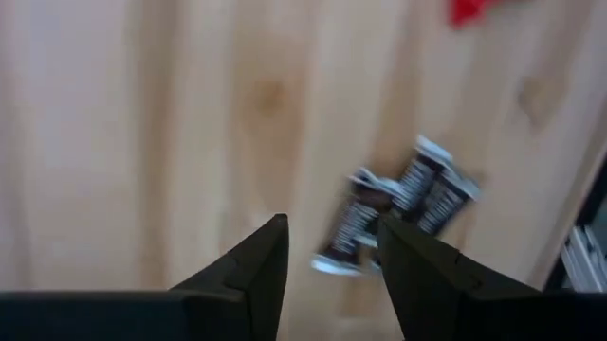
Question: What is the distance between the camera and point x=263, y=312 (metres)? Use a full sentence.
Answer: From the viewpoint of this photo, point x=263, y=312 is 0.068 metres away.

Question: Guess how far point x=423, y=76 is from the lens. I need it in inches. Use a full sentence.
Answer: From the viewpoint of this photo, point x=423, y=76 is 6.9 inches away.

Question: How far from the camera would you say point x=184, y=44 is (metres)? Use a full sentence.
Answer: The distance from the camera to point x=184, y=44 is 0.144 metres.

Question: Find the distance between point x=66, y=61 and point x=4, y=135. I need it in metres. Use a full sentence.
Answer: From point x=66, y=61 to point x=4, y=135 it is 0.046 metres.

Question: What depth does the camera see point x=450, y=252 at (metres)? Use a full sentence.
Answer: Relative to the camera, point x=450, y=252 sits at a depth of 0.075 metres.

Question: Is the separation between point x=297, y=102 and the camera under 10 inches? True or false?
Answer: true

